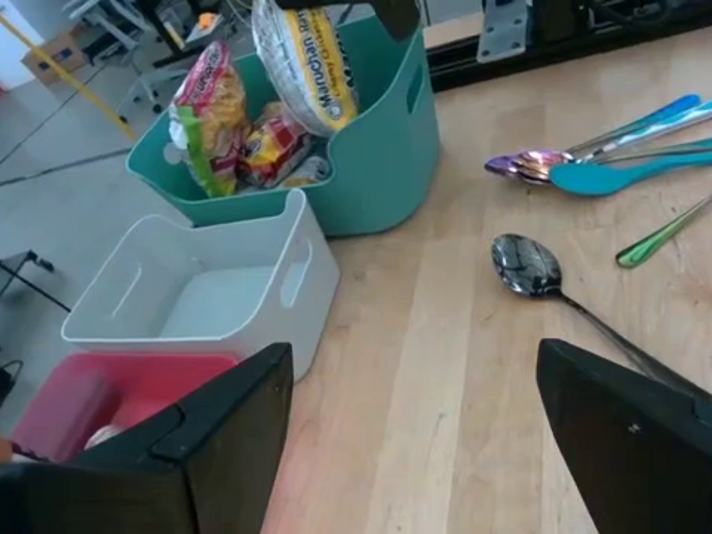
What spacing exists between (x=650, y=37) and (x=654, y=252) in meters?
0.263

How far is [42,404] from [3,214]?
396.0 cm

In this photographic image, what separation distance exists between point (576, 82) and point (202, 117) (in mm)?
346

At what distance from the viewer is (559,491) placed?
238 mm

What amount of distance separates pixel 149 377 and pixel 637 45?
20.59 inches

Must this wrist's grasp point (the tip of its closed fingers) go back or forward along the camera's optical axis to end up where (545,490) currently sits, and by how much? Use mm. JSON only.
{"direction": "forward", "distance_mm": 132}

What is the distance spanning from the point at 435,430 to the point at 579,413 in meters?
0.211

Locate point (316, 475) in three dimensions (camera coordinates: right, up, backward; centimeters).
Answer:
(-2.5, -13.0, -29.9)

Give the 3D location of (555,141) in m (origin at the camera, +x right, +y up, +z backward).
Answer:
(0.171, 0.108, -0.408)

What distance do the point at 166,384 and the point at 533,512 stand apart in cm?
26.5

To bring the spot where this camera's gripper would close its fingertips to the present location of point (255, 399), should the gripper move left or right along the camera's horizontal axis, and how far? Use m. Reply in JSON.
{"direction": "left", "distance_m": 0.030}

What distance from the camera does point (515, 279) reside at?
31.6 centimetres

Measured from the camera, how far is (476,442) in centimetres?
27.1

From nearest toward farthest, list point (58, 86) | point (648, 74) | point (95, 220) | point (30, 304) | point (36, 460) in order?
point (36, 460) → point (648, 74) → point (30, 304) → point (95, 220) → point (58, 86)

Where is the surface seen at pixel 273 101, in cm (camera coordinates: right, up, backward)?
(-8.7, 17.5, -51.0)

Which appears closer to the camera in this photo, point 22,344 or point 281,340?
point 281,340

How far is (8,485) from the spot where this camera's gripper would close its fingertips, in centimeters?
8.3

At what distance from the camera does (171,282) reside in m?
0.468

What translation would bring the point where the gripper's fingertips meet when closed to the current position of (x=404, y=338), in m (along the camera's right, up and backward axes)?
(0.021, -0.031, -0.231)

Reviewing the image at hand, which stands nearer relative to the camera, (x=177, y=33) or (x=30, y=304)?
(x=30, y=304)

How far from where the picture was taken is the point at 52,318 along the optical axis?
229.4 cm

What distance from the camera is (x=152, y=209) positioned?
2.621m

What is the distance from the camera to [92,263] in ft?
8.171

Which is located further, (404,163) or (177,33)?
(177,33)

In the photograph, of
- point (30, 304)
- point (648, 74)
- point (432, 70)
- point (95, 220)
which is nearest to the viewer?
point (648, 74)

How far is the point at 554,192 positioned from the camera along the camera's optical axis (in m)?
0.372

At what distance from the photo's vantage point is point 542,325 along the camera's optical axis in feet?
0.990
